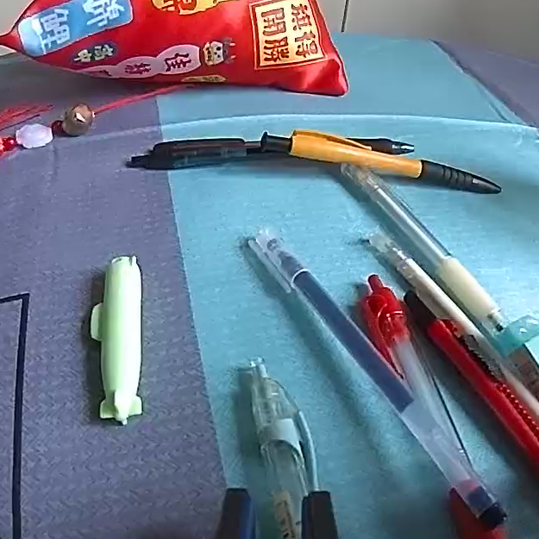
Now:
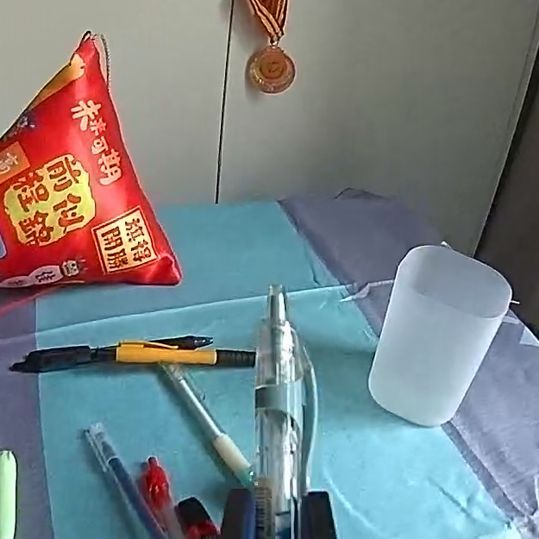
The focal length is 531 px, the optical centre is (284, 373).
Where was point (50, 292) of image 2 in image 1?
[176, 90]
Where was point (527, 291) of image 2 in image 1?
out of view
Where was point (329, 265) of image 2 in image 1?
[509, 106]
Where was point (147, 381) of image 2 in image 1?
[328, 189]
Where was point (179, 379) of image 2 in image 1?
[375, 188]
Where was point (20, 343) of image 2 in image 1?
[139, 137]
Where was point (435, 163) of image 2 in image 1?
out of view
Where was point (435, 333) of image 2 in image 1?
out of view
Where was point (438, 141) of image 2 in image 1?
out of view
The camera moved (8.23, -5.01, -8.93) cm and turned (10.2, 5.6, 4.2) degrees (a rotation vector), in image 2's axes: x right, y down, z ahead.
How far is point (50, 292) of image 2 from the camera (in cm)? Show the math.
In image 1: (176, 90)
Lens distortion: too large to triangulate
Estimated depth ≈ 39.9 cm
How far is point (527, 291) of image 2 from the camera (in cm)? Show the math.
In image 1: out of view, so can't triangulate
Estimated depth ≈ 97.4 cm
